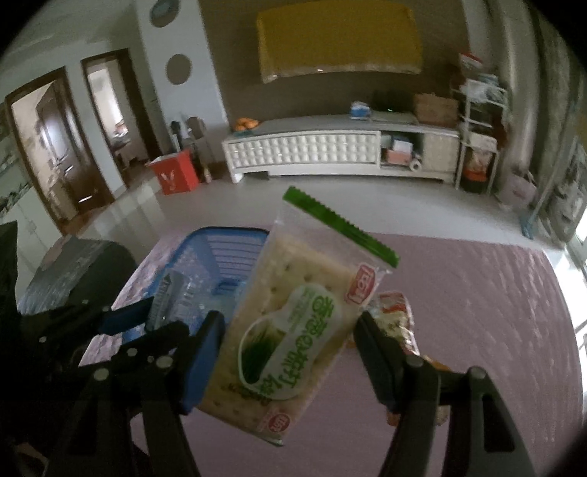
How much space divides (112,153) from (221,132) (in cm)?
164.3

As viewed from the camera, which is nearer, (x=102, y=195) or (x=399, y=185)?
(x=399, y=185)

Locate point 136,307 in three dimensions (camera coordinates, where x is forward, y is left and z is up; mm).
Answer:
(135, 112, -48)

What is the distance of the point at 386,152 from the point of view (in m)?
1.456

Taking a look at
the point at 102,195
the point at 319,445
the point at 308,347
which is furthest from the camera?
the point at 102,195

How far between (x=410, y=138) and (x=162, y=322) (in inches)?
66.35

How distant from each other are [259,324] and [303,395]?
42 mm

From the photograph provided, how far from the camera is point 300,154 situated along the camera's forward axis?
1.577 metres

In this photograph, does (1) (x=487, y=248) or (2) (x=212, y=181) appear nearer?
(1) (x=487, y=248)

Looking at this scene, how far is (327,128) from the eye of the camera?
55.49 inches

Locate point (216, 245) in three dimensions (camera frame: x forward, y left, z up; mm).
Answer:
(424, 144, -13)

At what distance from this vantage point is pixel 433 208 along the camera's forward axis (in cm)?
124.5

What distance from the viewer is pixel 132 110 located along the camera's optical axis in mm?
2488

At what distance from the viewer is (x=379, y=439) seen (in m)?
0.205

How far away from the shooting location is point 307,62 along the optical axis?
4.339 feet

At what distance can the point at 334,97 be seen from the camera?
151.8cm

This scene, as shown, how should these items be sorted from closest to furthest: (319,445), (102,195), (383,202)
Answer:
(319,445) < (383,202) < (102,195)

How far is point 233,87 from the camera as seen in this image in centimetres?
161.5

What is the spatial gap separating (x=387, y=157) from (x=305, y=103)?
74.4 cm

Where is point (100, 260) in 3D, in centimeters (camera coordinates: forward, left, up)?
(66.3, 72.7, -6.8)

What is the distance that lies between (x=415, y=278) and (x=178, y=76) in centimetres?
228.7

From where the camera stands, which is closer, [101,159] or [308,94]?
[308,94]

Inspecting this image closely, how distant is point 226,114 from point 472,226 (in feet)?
6.680
